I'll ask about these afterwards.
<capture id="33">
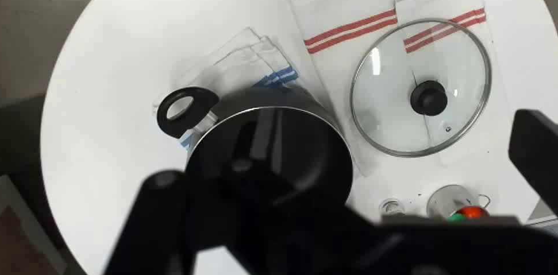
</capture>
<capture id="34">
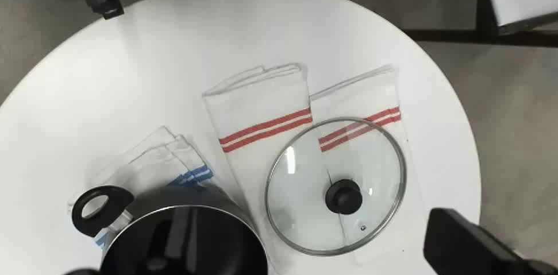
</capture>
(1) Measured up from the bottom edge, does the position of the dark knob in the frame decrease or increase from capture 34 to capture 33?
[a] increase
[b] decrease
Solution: [a]
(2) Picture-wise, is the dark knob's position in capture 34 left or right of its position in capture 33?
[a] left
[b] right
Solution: [a]
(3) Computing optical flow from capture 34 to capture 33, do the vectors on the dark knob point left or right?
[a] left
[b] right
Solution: [b]
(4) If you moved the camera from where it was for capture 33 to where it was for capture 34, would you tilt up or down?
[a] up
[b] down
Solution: [a]
